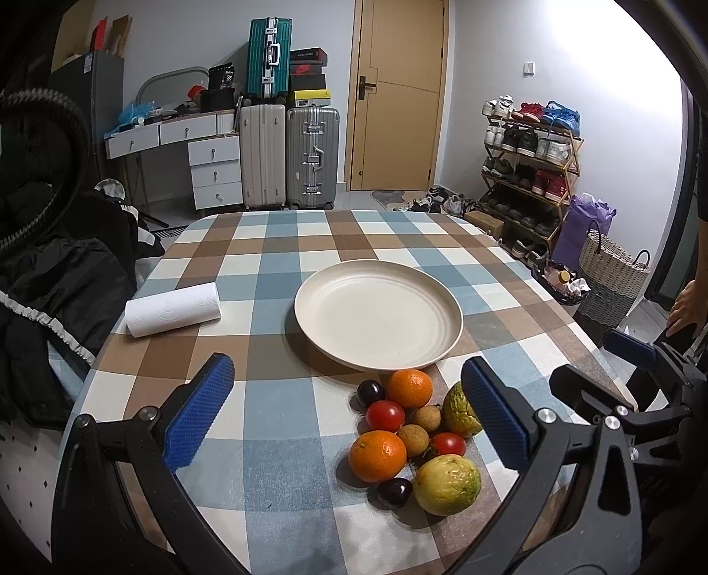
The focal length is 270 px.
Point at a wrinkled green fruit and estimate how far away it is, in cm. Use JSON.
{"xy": [460, 420], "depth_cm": 21.0}
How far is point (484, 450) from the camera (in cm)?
20.6
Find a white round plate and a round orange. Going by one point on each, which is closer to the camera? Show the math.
White round plate: pixel (370, 314), depth ≈ 38.2 cm
Round orange: pixel (377, 456), depth ≈ 17.8 cm
Depths: 17.8 < 38.2
Closer: round orange
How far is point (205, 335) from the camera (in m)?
0.329
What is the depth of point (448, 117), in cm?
254.5
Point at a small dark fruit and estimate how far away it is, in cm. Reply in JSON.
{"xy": [394, 492], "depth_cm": 16.6}
